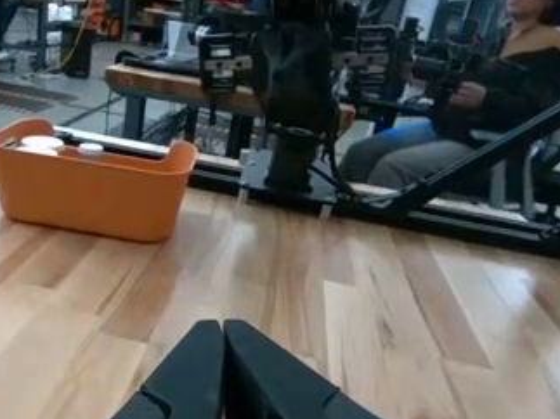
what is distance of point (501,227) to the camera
789 mm
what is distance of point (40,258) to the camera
469 mm
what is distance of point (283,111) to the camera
704 mm
